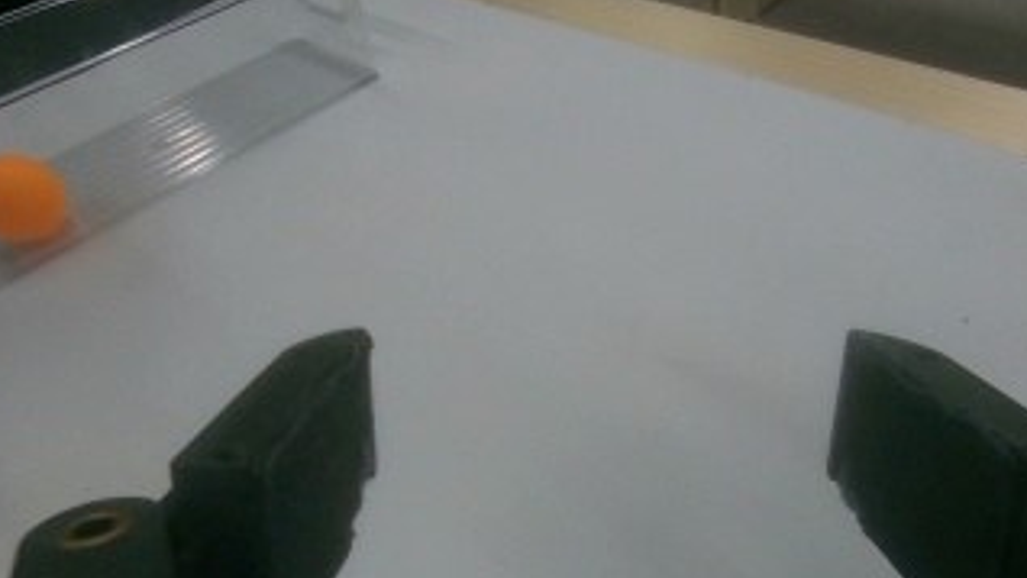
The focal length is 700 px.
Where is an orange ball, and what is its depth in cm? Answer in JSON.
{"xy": [14, 195], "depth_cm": 32.0}
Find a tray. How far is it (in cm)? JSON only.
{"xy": [205, 111], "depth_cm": 41.2}
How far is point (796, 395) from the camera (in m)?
0.24
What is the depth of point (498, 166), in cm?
35.2
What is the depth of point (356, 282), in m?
0.30
